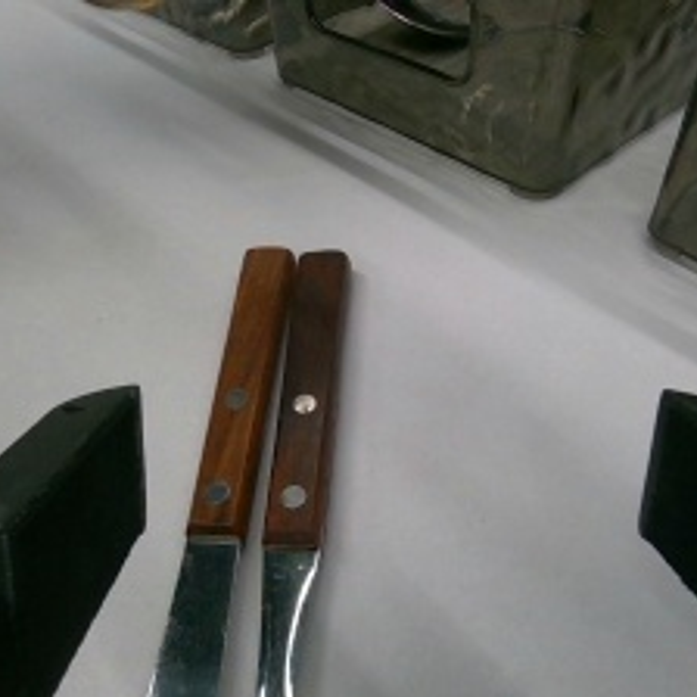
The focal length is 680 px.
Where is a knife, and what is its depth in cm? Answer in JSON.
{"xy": [188, 676], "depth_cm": 13.3}
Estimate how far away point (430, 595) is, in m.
0.14
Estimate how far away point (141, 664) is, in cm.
13.9
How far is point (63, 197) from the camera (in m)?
0.26
